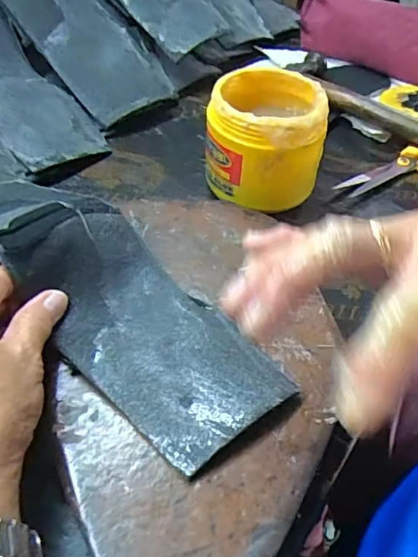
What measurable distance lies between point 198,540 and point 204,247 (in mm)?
199

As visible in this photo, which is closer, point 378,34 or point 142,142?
point 142,142

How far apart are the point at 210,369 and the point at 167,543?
0.295 ft

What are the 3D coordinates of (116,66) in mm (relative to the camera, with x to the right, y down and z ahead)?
(-87, -203, 496)

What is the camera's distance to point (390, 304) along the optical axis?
0.575ft

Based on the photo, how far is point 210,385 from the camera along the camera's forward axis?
279 mm

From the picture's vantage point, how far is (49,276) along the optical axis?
30.8 centimetres

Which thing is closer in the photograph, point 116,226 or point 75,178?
point 116,226

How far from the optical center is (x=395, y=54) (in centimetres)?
55.6

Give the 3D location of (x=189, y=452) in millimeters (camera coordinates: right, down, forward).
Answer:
(-10, 88, 256)

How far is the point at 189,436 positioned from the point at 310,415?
0.225 feet

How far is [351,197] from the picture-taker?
0.437 metres

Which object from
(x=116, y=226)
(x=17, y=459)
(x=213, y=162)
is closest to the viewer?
(x=17, y=459)

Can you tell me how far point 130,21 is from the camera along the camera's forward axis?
1.731ft

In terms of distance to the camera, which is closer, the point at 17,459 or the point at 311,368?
the point at 17,459

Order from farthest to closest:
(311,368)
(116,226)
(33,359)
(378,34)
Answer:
(378,34) → (116,226) → (311,368) → (33,359)

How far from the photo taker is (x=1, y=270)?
29.2 centimetres

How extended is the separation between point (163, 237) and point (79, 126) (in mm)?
164

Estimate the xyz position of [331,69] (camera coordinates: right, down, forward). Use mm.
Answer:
(145, -245, 588)

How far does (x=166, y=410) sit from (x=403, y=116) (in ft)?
1.239

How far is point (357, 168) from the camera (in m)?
0.477

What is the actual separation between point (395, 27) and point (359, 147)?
16.2cm

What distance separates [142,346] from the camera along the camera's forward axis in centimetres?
29.8
